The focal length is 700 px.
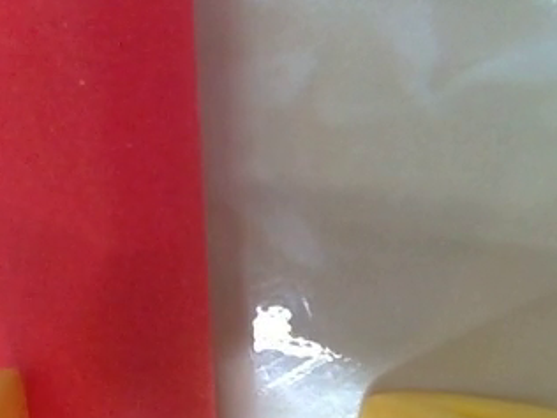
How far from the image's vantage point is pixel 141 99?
6.9 cm

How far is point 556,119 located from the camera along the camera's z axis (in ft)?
0.217

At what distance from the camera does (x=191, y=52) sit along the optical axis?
0.221 ft

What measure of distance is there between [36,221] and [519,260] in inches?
2.05

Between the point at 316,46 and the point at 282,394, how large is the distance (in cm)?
4.2

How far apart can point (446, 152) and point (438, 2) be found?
0.015 meters

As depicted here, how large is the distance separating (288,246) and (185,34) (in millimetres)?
25

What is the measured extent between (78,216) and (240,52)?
0.026 metres

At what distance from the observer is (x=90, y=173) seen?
0.074 m

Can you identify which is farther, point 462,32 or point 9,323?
point 9,323

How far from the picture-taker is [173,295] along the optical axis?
7.9 cm

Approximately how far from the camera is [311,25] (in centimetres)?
6.6

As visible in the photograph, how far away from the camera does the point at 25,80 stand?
7.1cm

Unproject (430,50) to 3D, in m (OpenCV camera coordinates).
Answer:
(0.014, -0.015, 0.065)

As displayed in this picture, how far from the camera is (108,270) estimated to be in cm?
7.8

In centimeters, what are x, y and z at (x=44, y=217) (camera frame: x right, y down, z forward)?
(-2.7, 0.1, 7.7)

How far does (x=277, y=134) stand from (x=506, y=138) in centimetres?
2.2

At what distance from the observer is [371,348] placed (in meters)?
0.080

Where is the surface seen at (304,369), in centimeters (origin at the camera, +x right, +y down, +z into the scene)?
(0.3, 1.8, 8.3)
